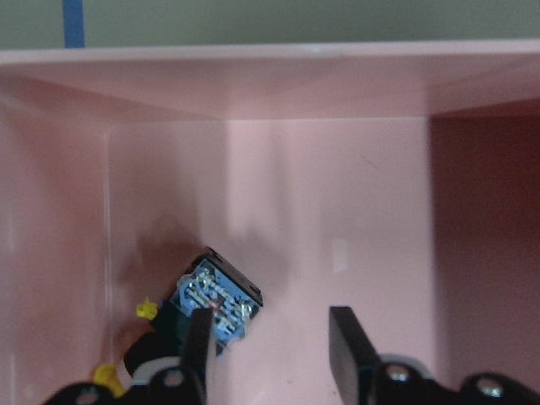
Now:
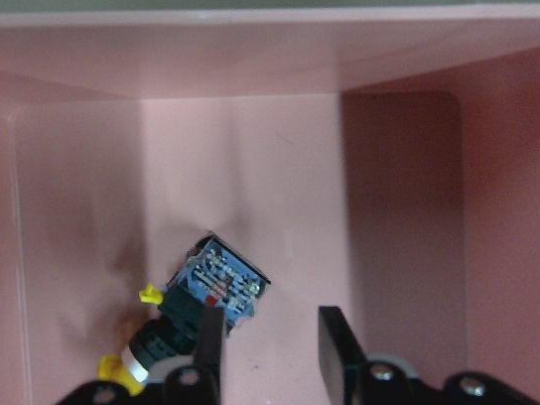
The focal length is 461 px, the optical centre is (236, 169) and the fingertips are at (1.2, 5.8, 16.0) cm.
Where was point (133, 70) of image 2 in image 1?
[223, 95]
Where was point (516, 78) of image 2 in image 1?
out of view
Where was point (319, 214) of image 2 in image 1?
[403, 238]
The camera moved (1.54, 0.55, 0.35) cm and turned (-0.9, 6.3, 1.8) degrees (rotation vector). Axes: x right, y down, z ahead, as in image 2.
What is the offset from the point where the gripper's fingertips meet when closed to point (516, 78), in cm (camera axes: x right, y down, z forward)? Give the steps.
Match in image 1: out of view, so can't triangulate
Estimated depth ≈ 18.9 cm
Right of the camera = (x − centre x) × depth ÷ focal length = (516 − 236) × 18.9 ÷ 461 = 11.5 cm
Down from the camera = (y − centre y) × depth ÷ focal length = (78 − 169) × 18.9 ÷ 461 = -3.7 cm
Offset = (right, down, depth) − fingertips = (11.5, -3.7, 18.9) − (1.2, 5.8, 16.0) = (10.3, -9.5, 2.9) cm
Would the fingertips close on that exact spot? no
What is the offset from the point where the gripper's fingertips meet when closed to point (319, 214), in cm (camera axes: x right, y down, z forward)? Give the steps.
Match in image 1: (403, 238)
Lens distortion: small
Without the rotation = (403, 238) rotated by (0.9, -6.3, -1.8) degrees = (349, 224)
Parallax in x = 349 − 319 = 30 px
Pixels from centre = 349 − 236 = 113 px
Depth = (focal length × move right − pixels from centre × move ahead) ÷ parallax = (461 × 1.54 − 113 × 0.35) ÷ 30 = (709.94 − 39.55) ÷ 30 = 670.39 ÷ 30 = 22.3 cm
Right of the camera = (x − centre x) × depth ÷ focal length = (319 − 236) × 22.3 ÷ 461 = 4.0 cm
Down from the camera = (y − centre y) × depth ÷ focal length = (214 − 169) × 22.3 ÷ 461 = 2.2 cm
Offset = (right, down, depth) − fingertips = (4.0, 2.2, 22.3) − (1.2, 5.8, 16.0) = (2.8, -3.6, 6.3) cm
Would the fingertips close on that exact spot? no
